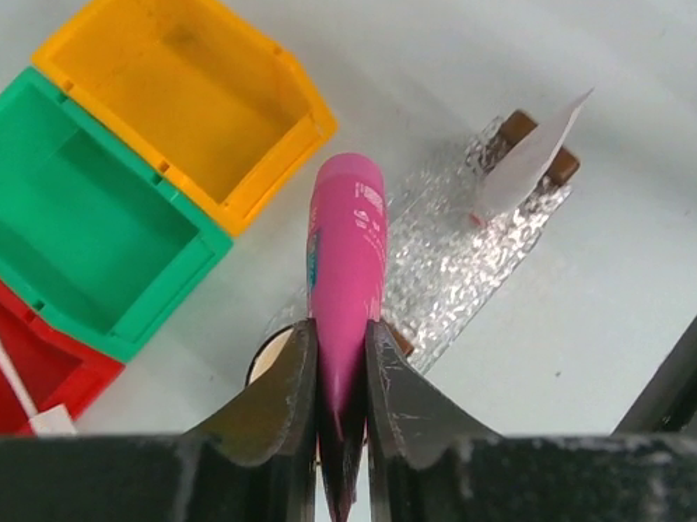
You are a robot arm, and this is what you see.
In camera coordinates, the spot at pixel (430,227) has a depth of 45 cm.
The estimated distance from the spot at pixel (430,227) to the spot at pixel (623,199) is 16 cm.
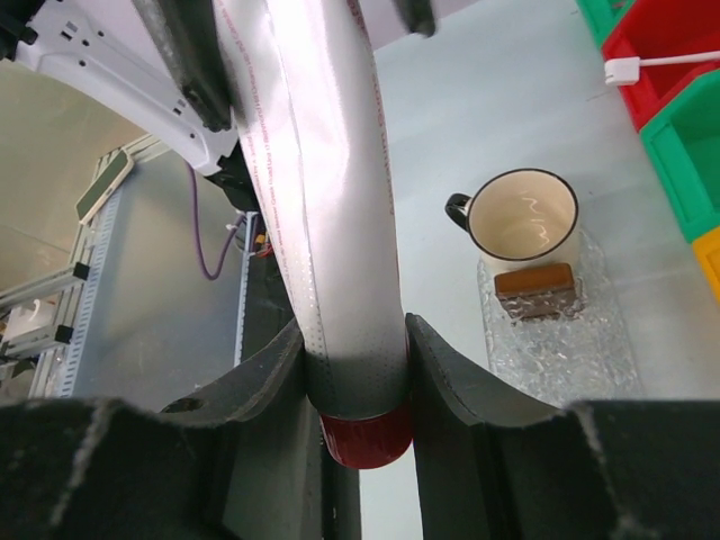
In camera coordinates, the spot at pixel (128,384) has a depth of 64 cm.
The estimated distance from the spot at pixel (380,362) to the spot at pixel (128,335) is 69 cm.
